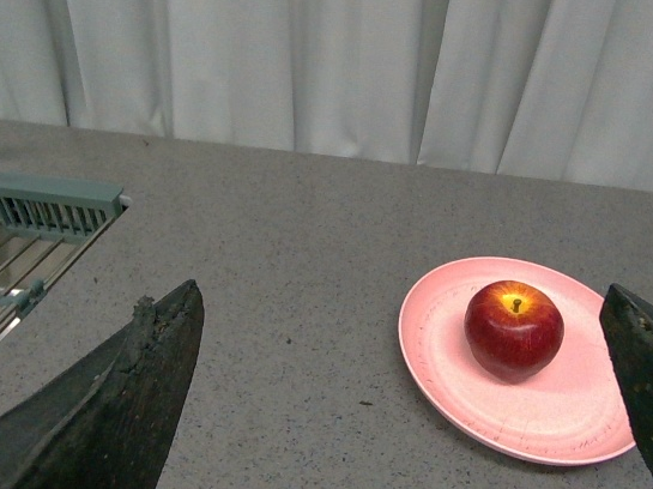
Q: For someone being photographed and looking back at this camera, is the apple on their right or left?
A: Left.
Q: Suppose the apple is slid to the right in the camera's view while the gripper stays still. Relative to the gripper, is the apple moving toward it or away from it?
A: Away from it.
